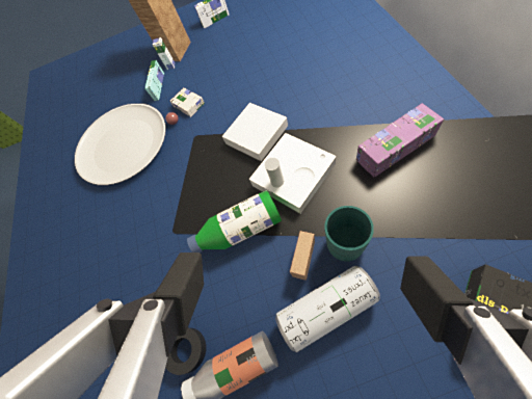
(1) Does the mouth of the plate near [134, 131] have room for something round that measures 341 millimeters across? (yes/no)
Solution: No
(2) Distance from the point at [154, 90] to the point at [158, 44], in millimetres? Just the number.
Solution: 107
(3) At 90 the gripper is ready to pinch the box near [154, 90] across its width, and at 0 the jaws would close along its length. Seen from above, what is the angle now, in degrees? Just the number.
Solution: 88
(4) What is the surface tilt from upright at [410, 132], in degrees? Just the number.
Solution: 89
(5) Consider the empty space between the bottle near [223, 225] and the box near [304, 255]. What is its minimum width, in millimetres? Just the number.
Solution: 37
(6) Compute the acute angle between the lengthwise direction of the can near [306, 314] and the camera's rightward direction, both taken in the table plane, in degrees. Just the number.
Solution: 28
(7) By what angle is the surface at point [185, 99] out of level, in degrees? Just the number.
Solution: 0
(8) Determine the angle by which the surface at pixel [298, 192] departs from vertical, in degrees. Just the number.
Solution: 90
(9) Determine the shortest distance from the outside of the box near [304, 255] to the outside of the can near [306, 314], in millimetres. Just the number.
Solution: 22
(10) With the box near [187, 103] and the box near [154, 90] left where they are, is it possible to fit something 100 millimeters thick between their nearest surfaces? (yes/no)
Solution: No
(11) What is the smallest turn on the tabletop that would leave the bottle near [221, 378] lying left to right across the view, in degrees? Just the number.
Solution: 26
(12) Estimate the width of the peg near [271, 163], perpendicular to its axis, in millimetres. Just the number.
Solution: 24
